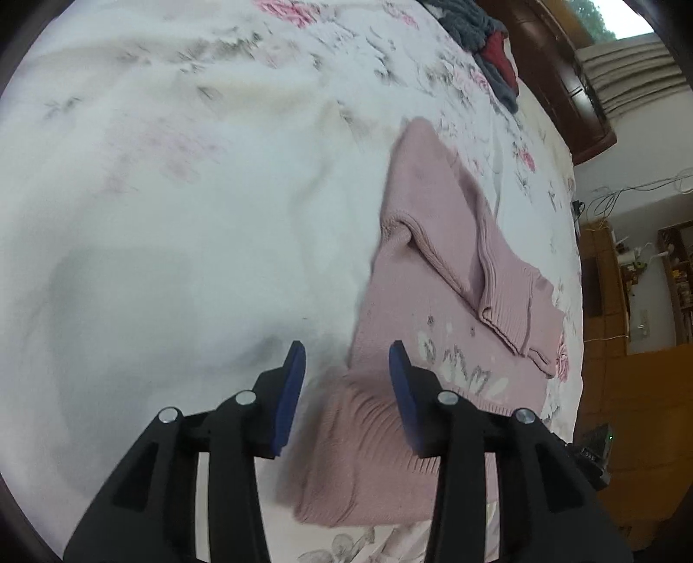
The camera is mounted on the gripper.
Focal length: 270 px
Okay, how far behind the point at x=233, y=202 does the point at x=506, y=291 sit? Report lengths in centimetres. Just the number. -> 18
